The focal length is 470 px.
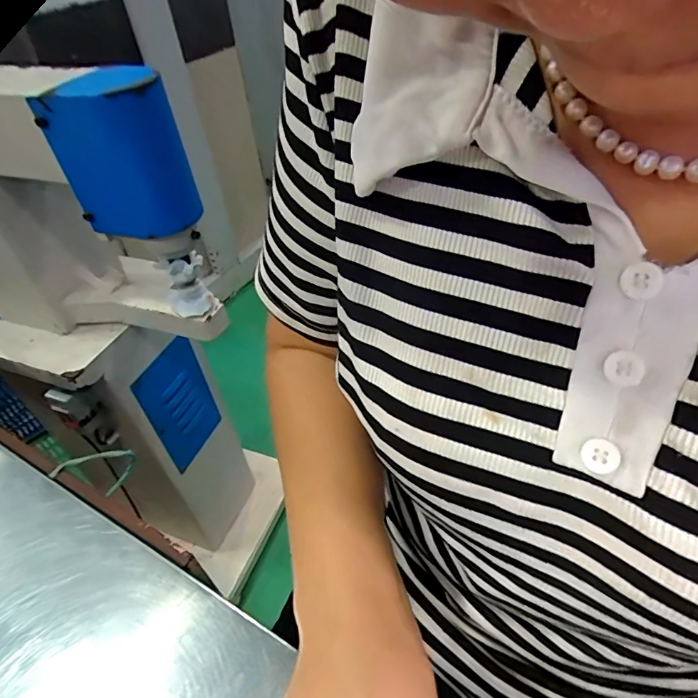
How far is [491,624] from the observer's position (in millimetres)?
262

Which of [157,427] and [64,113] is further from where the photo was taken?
[157,427]

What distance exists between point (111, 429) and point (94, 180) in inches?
16.92

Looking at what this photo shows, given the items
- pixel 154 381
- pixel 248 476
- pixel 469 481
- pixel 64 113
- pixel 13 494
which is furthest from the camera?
pixel 248 476

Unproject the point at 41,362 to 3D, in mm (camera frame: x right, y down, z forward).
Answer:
(-408, 18, 623)

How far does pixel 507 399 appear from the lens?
0.166 m

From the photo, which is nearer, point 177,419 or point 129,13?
point 177,419

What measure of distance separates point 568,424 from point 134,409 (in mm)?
716

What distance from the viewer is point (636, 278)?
0.454ft

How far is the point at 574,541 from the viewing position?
6.39 inches

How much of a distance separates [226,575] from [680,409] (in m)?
1.065

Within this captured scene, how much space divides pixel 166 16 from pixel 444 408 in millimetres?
1528

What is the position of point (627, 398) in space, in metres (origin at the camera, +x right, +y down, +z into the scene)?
(0.087, 0.015, 0.147)

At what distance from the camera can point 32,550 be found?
12.72 inches

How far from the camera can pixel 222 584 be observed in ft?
3.292

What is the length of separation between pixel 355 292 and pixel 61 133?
1.370 ft

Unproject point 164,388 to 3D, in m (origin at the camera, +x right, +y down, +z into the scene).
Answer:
(-0.309, 0.066, 0.783)

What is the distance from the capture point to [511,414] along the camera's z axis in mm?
167

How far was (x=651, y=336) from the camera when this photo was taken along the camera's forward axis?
0.141 m

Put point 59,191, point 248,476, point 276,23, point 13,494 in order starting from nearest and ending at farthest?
point 13,494 → point 59,191 → point 248,476 → point 276,23

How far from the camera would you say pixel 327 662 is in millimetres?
183

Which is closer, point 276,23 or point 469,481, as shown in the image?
point 469,481

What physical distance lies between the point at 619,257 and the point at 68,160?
0.514 meters
